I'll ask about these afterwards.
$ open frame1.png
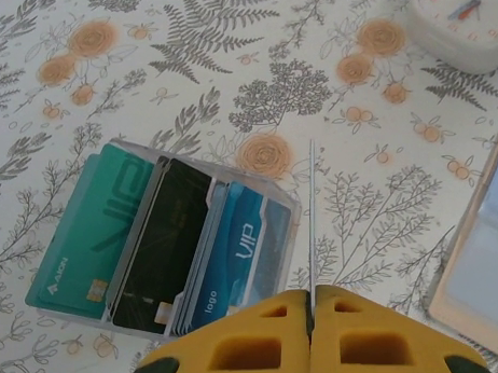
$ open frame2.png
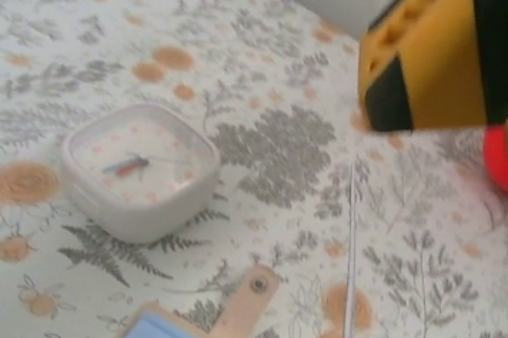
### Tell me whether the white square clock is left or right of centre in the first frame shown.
right

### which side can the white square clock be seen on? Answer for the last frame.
left

